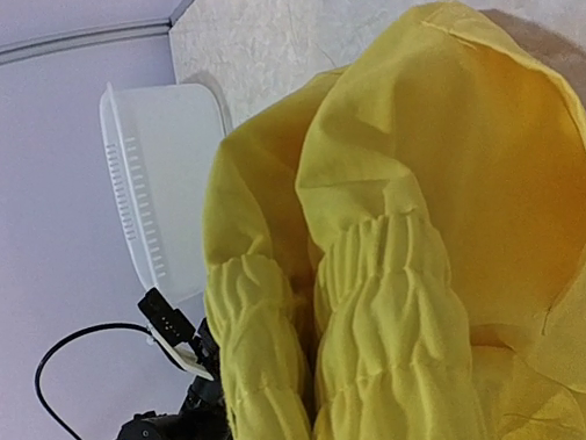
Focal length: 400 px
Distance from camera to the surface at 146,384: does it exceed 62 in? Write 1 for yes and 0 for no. 0
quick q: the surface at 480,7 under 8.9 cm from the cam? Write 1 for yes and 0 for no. 0
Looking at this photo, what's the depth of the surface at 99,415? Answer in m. 0.734 m from the camera.
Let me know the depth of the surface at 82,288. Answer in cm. Maybe 70.5 cm.
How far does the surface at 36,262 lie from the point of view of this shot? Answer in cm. Around 65.3 cm.
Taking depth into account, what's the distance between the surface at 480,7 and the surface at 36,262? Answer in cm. approx 78.8 cm
